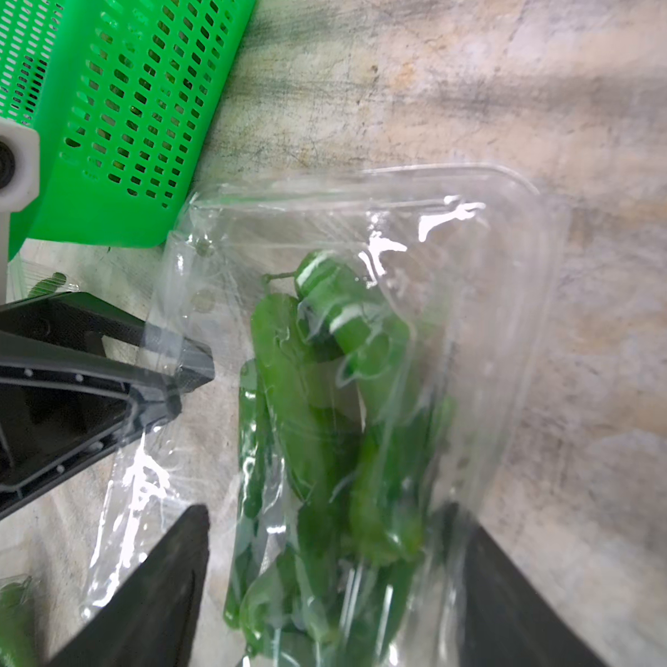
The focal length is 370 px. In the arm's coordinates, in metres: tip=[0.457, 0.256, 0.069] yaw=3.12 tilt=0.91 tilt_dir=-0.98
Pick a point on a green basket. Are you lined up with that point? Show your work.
Green basket: pixel (103, 73)
Where the gripper would land if it went straight down: (415, 497)
Gap right in the image ≈ -0.118 m
Gap up in the image ≈ 0.180 m
Image right, in the arm's axes = (cos(yaw), sin(yaw)) = (cos(3.12), sin(3.12)) = (-1.000, 0.022)
Image up, in the arm's axes = (-sin(yaw), cos(yaw)) = (-0.022, -1.000)
Move = gap right × image right + gap up × image up = -0.118 × (-1.000, 0.022) + 0.180 × (-0.022, -1.000) = (0.114, -0.183) m
Target = tip + move = (0.457, 0.256) + (0.114, -0.183) = (0.571, 0.073) m
Distance to move = √(0.114² + (-0.183)²) = 0.216 m
Lined up (within 0.02 m)? 0.216 ≥ 0.02, so no
